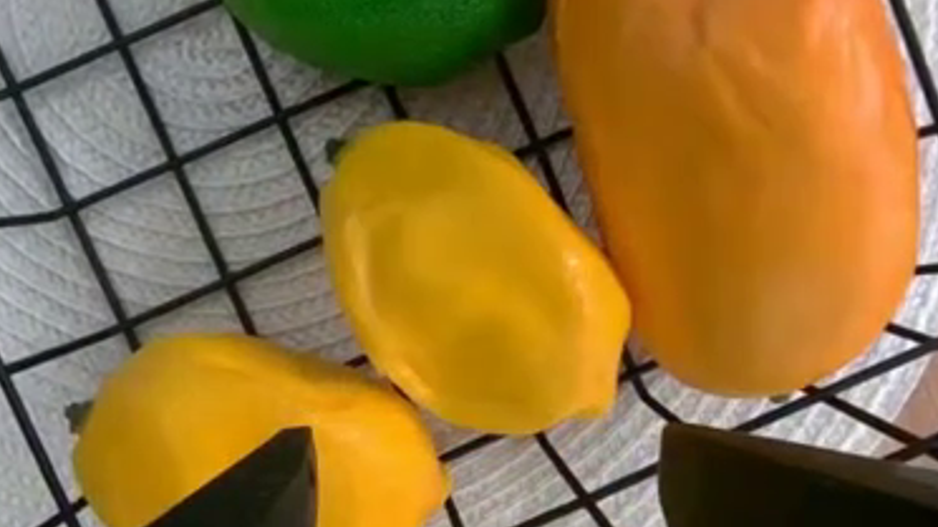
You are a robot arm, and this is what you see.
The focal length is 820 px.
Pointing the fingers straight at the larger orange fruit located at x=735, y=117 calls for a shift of 0.042 meters to the right and 0.040 meters up.
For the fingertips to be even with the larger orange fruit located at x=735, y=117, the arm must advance 0.041 meters.
